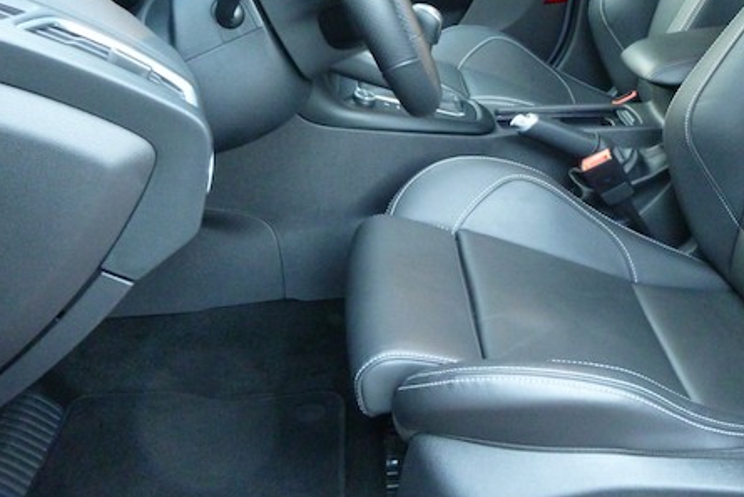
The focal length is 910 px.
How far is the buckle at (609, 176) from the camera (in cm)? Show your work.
Endpoints: (593, 153), (619, 204)
Physical size ≈ 8.3 cm
Size in pixels = √((619 - 593)² + (204 - 153)²) = 57 px
Distance = focal length × physical size / size in pixels = 910 × 8.3 / 57 = 132.5 cm
